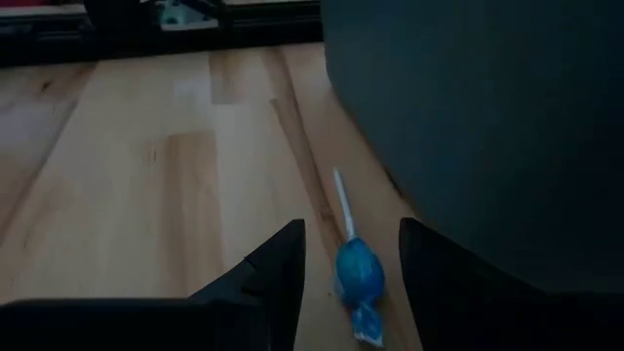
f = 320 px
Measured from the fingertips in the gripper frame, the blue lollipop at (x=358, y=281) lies 6 millimetres right, 22 millimetres down and 0 millimetres forward.
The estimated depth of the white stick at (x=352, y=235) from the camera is 144 millimetres.
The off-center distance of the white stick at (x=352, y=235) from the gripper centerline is 6 millimetres right.
